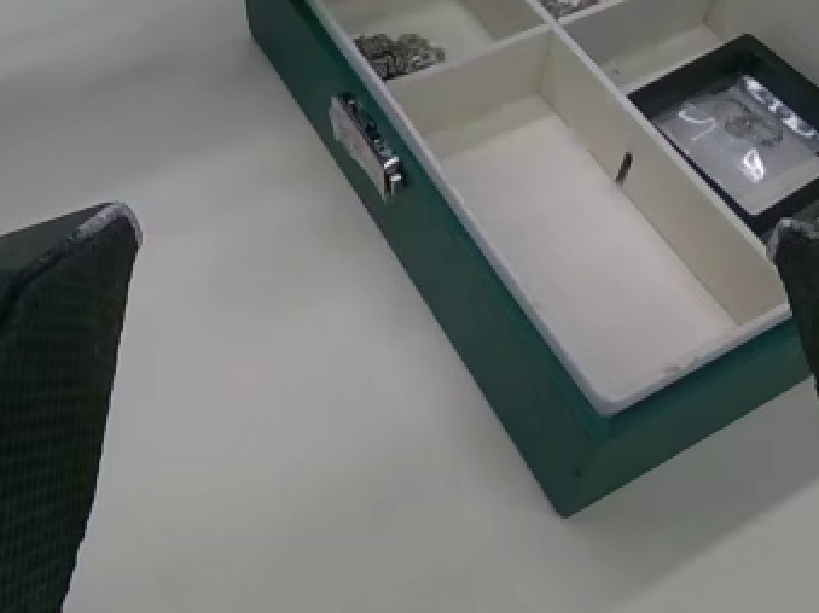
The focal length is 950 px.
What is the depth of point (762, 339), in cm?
23.5
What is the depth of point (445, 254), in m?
0.270
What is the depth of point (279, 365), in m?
0.287
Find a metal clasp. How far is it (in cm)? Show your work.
Pixel: (356, 131)
Endpoints: (331, 99), (399, 190)
Span in pixels = √((399 - 331)² + (190 - 99)²) = 114 px
Actual span ≈ 3.5 cm
Depth = focal length · actual span / span in pixels = 950 · 3.5 / 114 = 29.2 cm
